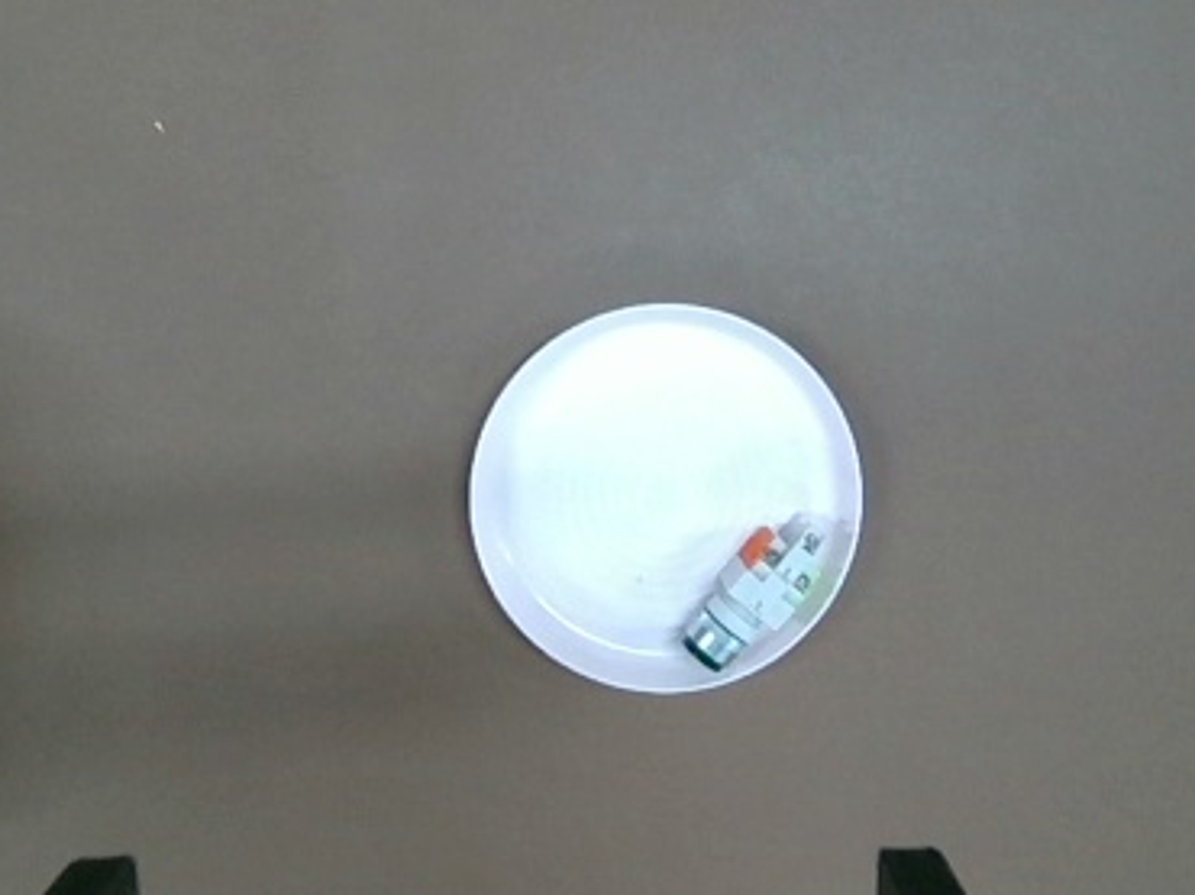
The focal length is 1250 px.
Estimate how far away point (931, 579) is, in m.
0.609
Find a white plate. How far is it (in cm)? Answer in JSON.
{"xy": [666, 431], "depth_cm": 60.0}
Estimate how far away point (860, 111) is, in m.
0.590
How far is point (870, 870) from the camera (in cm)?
62.1
